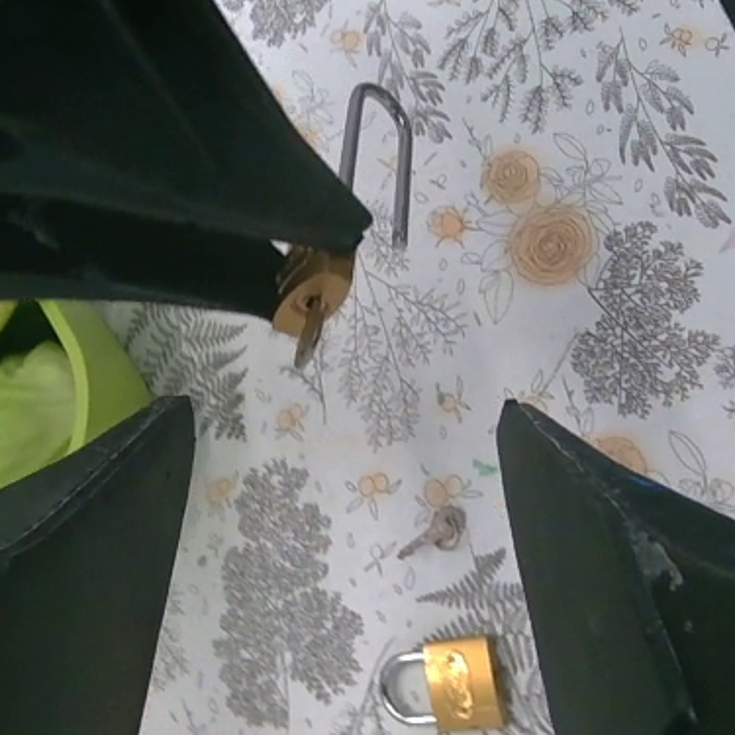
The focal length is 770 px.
<question>Quick check: width of the small padlock at pixel (x=467, y=700)? (in cm)</question>
<answer>3.7</answer>
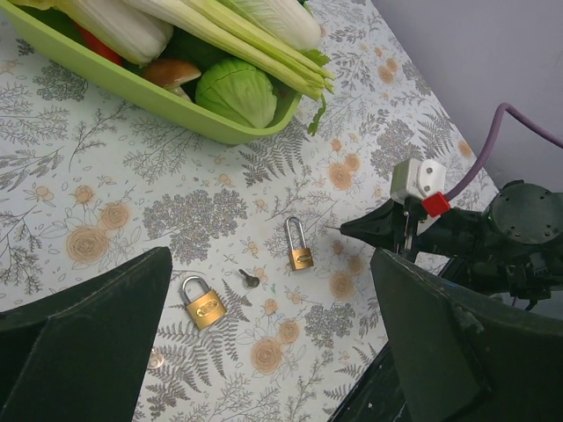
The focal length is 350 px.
<question>Quick check: width of the brass padlock at pixel (x=206, y=309)? (in cm)</question>
<answer>3.6</answer>
